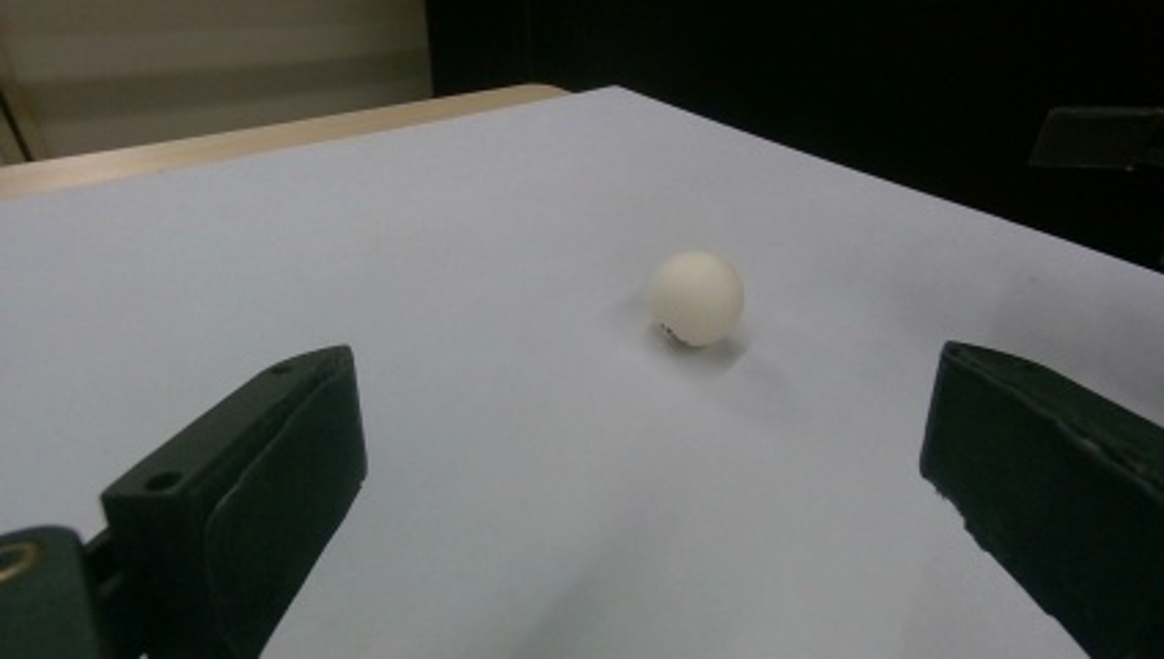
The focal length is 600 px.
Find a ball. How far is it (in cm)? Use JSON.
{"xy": [698, 297], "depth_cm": 23.6}
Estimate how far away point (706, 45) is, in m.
0.91
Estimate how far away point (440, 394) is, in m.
0.22
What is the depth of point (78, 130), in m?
1.17
